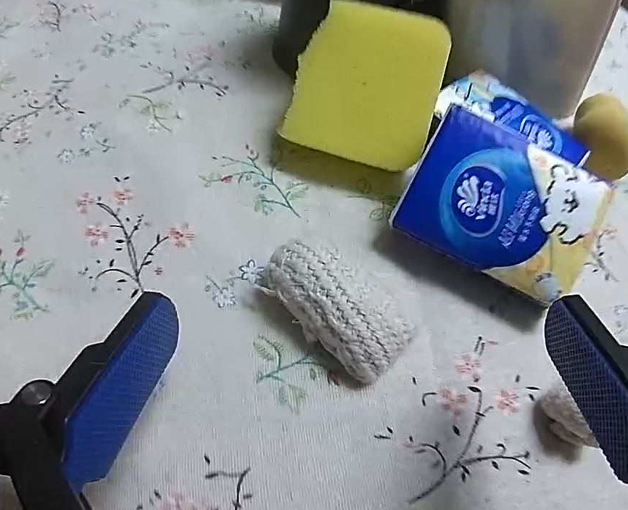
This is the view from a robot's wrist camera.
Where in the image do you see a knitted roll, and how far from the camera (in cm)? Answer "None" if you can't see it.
(338, 321), 13.4 centimetres

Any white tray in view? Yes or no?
no

